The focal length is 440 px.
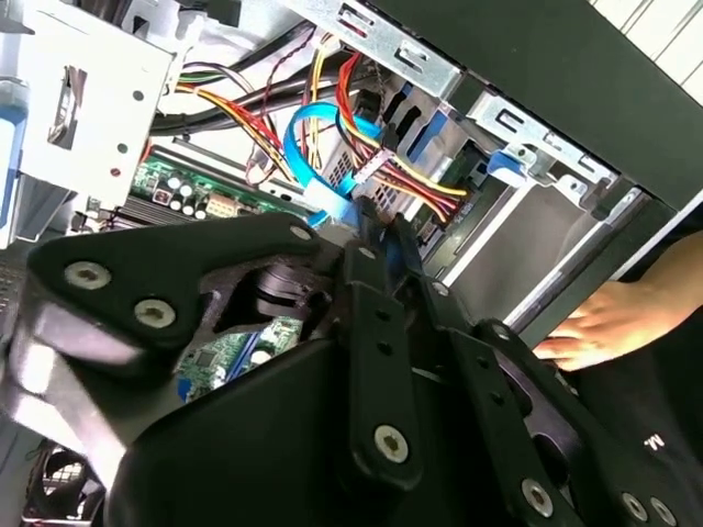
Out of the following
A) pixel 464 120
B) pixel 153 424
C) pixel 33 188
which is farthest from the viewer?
pixel 464 120

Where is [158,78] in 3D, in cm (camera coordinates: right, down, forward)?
(-6.1, -5.9, 13.8)

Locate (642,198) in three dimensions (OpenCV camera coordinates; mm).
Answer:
(133, -29, 196)

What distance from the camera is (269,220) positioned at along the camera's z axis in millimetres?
111

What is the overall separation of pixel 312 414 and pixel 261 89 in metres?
0.218

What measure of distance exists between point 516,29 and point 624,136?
0.223 ft

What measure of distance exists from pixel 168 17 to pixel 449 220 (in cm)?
17.1

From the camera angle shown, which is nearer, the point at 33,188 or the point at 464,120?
the point at 33,188

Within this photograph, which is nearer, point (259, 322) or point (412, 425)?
point (412, 425)

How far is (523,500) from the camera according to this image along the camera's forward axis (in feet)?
0.215

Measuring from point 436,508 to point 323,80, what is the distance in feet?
0.709

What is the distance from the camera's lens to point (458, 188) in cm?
19.3

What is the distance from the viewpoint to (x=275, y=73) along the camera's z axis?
0.926ft

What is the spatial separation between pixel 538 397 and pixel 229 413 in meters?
0.075

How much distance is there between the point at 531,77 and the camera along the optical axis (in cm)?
14.9

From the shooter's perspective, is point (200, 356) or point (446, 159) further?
point (200, 356)

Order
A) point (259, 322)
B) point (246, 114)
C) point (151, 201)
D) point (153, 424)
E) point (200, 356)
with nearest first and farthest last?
point (153, 424), point (259, 322), point (246, 114), point (151, 201), point (200, 356)

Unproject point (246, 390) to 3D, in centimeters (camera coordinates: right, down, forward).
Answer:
(-1.7, 2.1, 7.1)

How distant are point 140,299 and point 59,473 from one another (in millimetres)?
352

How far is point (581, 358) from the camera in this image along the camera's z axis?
47.1cm

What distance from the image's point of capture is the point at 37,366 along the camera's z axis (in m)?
0.071

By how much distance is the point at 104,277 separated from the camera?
71 mm

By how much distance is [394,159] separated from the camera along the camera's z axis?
17.0 centimetres
